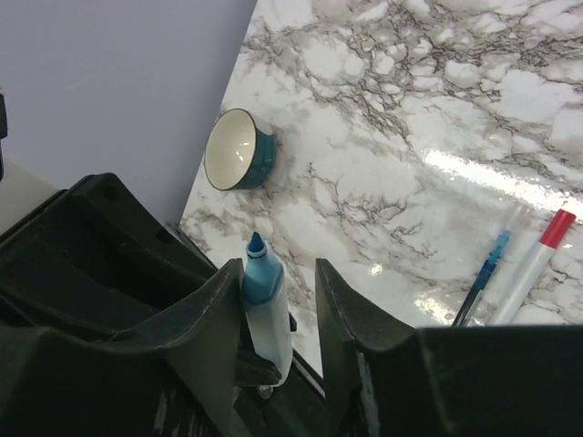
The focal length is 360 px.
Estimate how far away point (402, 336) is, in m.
0.071
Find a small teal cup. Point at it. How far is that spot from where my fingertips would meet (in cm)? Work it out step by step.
Where the fingertips would meet: at (279, 267), depth ≈ 14.9 cm
Small teal cup: at (241, 145), depth ≈ 50.1 cm
Ahead = object depth - fingertip depth = 50.1 - 14.9 = 35.2 cm
Right of the fingertips ≈ -6.7 cm
Down from the fingertips ≈ -12.5 cm
Distance = sqrt(ahead^2 + right^2 + down^2) = sqrt(35.2^2 + (-6.7)^2 + (-12.5)^2) = 37.9 cm
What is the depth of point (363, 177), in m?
0.414
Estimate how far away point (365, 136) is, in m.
0.416
